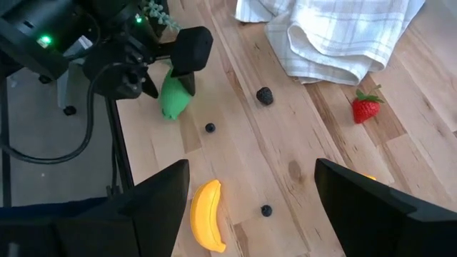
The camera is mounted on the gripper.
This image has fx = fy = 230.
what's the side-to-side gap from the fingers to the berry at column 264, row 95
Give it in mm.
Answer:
Right: 36 millimetres.
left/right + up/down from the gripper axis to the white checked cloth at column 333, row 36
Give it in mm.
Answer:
Right: 135 millimetres, up: 63 millimetres.
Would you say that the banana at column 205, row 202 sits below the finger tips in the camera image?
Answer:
Yes.
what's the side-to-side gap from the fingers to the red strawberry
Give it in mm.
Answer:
Right: 160 millimetres.
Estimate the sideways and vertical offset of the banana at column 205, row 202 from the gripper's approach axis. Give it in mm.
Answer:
Left: 49 millimetres, down: 151 millimetres.
